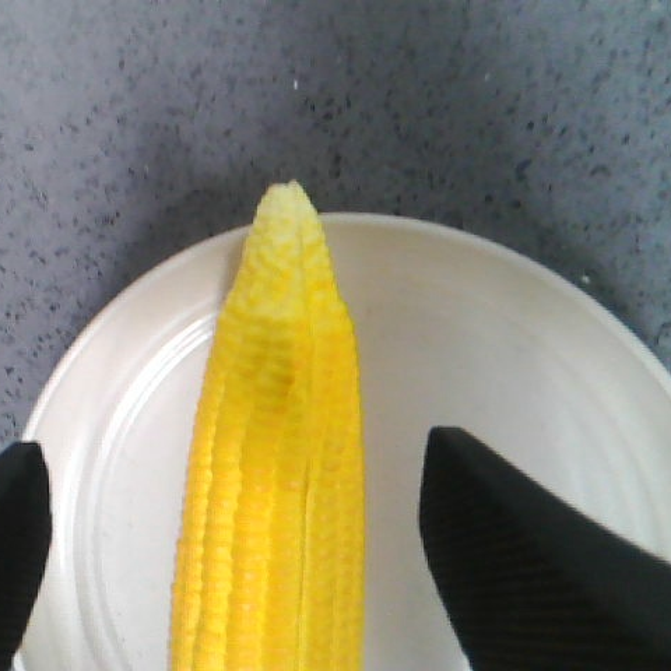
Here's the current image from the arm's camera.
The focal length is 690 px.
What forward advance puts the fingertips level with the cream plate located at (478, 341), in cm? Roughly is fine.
roughly 7 cm
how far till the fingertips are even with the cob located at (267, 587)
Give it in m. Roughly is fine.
roughly 0.02 m
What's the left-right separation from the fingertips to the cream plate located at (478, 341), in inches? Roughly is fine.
3 in to the right
